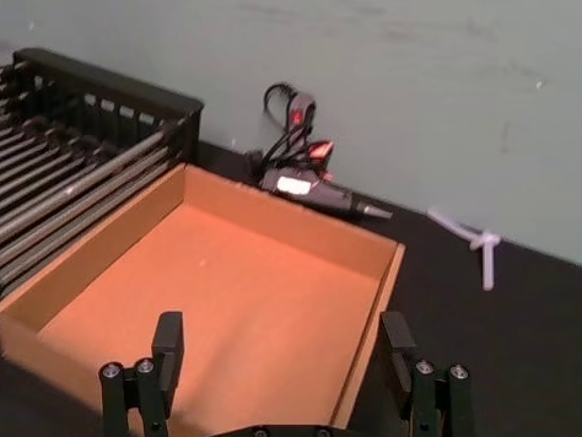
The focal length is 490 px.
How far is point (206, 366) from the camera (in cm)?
30.0
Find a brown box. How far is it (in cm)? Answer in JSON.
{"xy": [279, 287], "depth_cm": 36.7}
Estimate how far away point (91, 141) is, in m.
0.481
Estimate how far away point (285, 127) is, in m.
0.468
